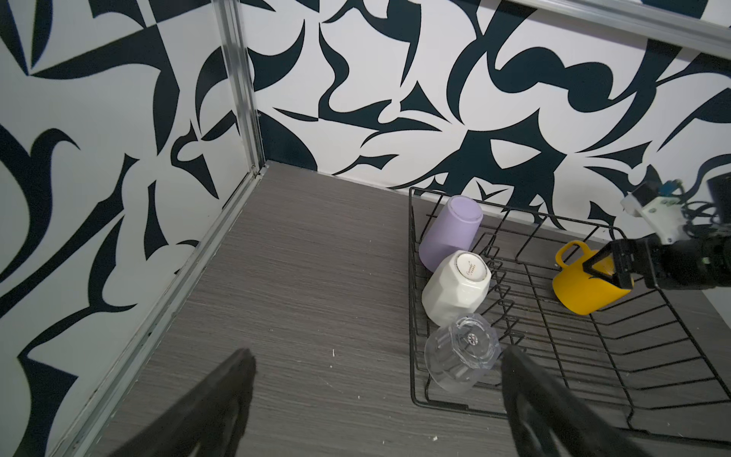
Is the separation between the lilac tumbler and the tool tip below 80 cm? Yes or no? Yes
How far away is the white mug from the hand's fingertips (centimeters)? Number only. 28.3
